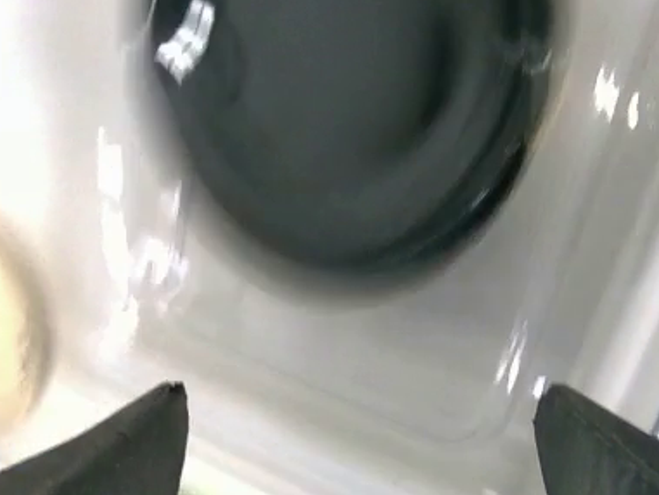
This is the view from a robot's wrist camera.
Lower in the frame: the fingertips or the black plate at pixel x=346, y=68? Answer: the fingertips
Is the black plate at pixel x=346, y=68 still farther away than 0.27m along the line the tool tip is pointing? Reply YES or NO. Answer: NO
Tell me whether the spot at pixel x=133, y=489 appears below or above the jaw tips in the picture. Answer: below
